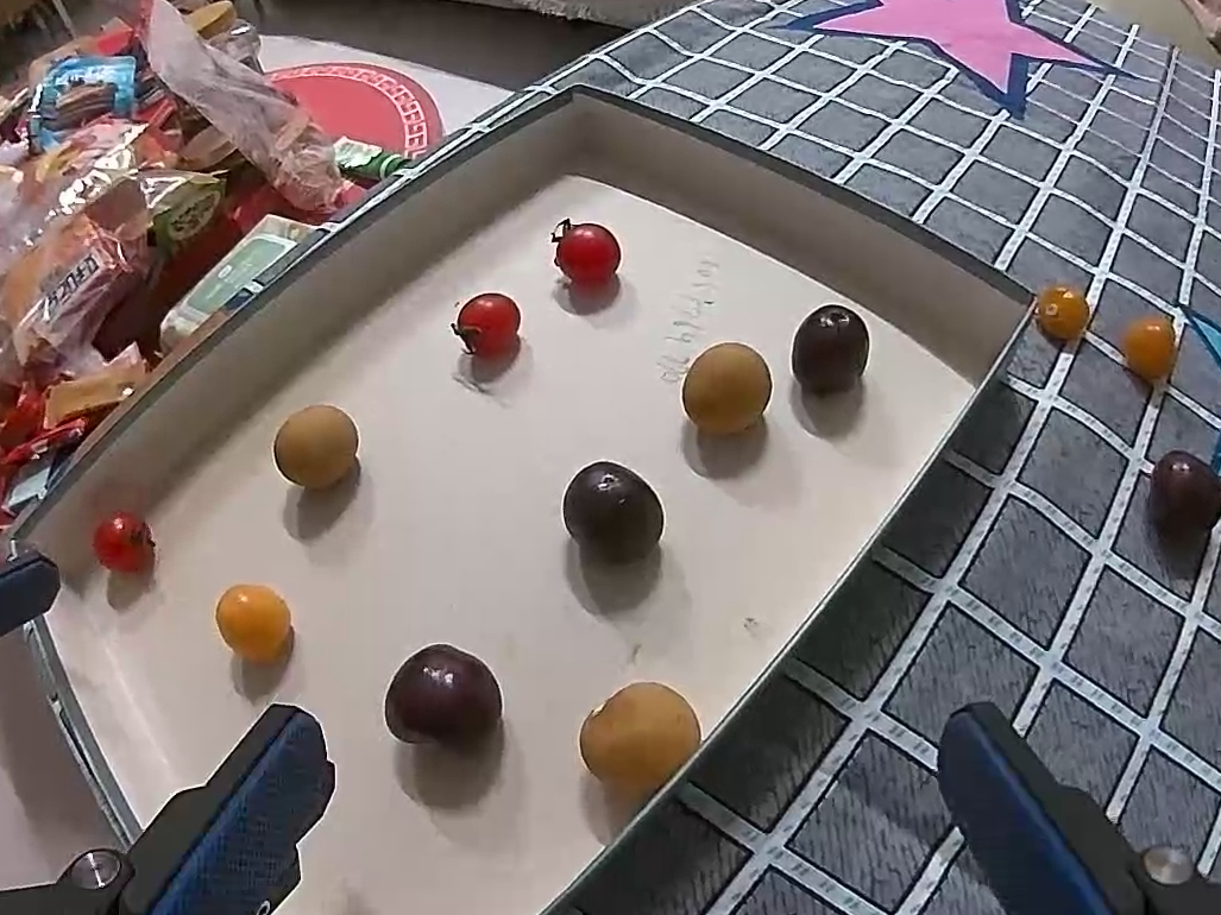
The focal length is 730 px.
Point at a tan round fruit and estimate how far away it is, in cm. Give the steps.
Location: (643, 734)
Opposite edges: (596, 775), (685, 700)
Apparent size = √((685 − 596)² + (775 − 700)²) = 116 px
Actual size ≈ 2.7 cm
Depth = focal length × actual size / apparent size = 730 × 2.7 / 116 = 17.0 cm
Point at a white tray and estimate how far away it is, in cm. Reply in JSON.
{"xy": [432, 858], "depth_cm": 16.6}
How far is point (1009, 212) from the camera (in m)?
0.269
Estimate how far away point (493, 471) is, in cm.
22.0
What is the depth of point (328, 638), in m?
0.197
